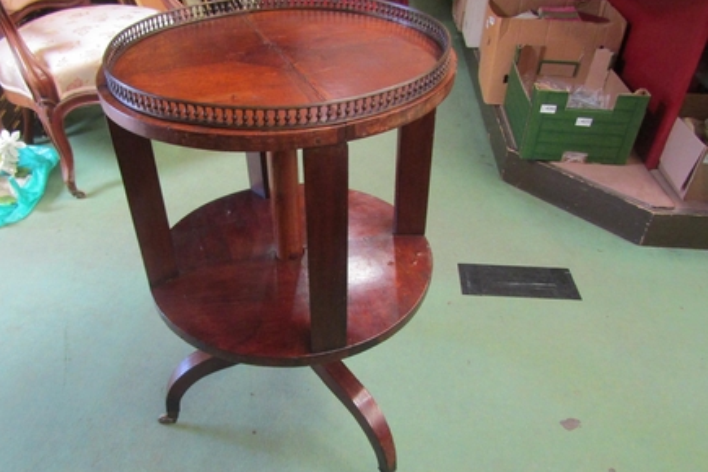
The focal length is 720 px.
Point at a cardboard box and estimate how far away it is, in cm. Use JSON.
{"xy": [542, 33], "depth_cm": 237.7}
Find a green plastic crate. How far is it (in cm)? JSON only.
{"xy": [567, 122], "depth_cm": 211.7}
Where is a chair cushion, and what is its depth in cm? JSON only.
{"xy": [67, 46], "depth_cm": 223.0}
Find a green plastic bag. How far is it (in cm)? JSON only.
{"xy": [20, 187], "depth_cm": 227.6}
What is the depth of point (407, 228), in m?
1.585
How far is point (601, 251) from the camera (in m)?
2.027
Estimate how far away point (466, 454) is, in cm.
158.9
